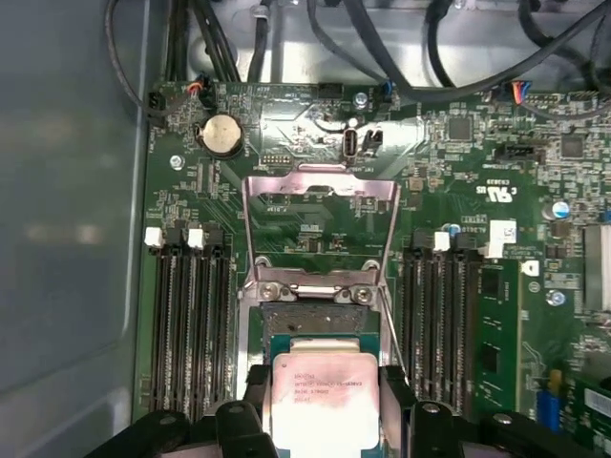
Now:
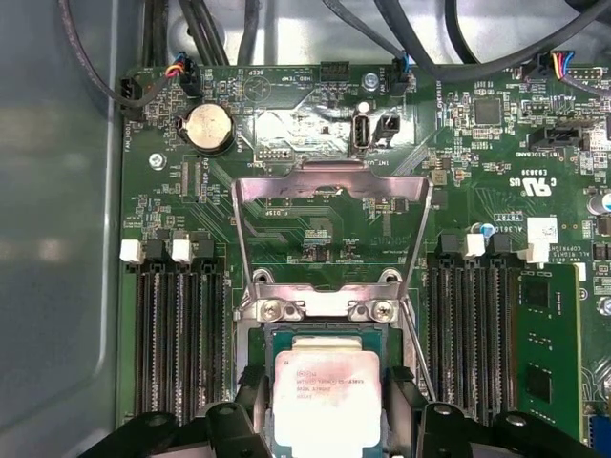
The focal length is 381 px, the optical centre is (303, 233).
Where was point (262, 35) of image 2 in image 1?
[269, 55]
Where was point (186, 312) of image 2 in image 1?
[197, 291]
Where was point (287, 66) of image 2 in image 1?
[290, 84]
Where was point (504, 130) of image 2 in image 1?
[473, 145]
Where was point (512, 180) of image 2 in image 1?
[478, 188]
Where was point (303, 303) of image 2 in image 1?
[296, 286]
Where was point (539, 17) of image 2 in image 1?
[510, 48]
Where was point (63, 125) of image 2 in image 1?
[104, 131]
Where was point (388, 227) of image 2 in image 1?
[371, 224]
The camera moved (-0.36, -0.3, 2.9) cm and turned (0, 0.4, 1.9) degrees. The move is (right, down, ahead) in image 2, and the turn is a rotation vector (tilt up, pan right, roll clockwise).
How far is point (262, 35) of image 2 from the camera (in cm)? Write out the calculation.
Same point in image 1: (269, 55)
Lens distortion: small
With the camera's turn undone = (269, 55) rotated by (0, -0.4, -1.9) degrees = (260, 56)
Disparity in y = 56 - 35 = 21 px
Pixels from centre = 56 - 233 = -177 px
Depth = (focal length * move down - pixels from centre * move ahead) / disparity = (381 * (-0.3) - (-177) * 2.9) / 21 = (-114.3 - (-513.3)) / 21 = 399 / 21 = 19.0 cm
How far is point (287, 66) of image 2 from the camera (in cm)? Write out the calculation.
Same point in image 1: (290, 84)
Lens distortion: small
With the camera's turn undone = (290, 84) rotated by (0, -0.4, -1.9) degrees = (282, 85)
Disparity in y = 85 - 66 = 19 px
Pixels from centre = 85 - 233 = -148 px
Depth = (focal length * move down - pixels from centre * move ahead) / disparity = (381 * (-0.3) - (-148) * 2.9) / 19 = (-114.3 - (-429.2)) / 19 = 314.9 / 19 = 16.6 cm
